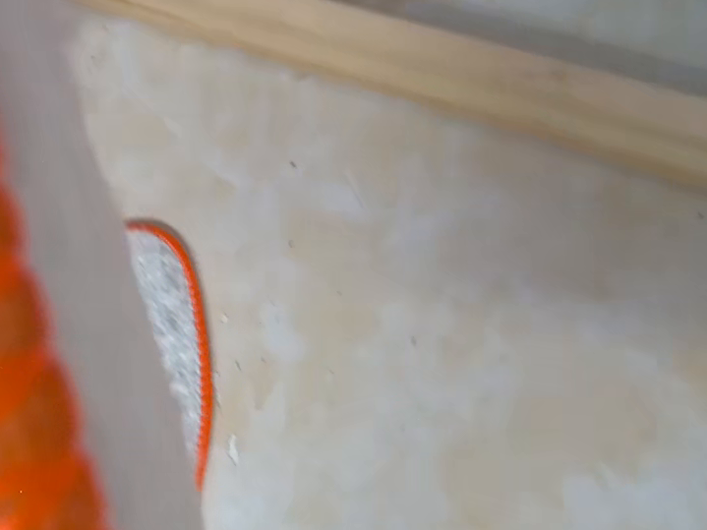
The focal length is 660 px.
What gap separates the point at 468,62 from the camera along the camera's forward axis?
0.256 metres

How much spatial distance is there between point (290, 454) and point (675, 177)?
0.568 feet

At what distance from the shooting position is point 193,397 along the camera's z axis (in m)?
0.261

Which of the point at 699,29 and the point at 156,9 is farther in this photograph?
the point at 699,29

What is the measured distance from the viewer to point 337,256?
10.94 inches

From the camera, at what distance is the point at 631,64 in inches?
11.74

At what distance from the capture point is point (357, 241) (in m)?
0.279

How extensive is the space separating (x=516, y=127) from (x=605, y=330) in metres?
0.080

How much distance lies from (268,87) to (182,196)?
0.185 feet

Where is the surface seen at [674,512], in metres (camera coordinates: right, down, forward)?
(0.112, 0.086, 0.270)

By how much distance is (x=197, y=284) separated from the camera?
27.2 centimetres

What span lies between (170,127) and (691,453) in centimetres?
23.4

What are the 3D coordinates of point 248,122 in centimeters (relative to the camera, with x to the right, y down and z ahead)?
(-4.7, -5.6, 28.5)

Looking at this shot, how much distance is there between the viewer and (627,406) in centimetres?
27.5

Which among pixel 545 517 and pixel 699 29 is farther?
pixel 699 29

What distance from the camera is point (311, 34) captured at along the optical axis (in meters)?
0.261

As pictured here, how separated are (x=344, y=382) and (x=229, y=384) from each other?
4.7 cm

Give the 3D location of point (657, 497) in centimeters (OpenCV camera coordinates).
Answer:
(10.6, 8.1, 27.0)

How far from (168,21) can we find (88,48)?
0.040m

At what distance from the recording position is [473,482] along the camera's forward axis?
0.266m
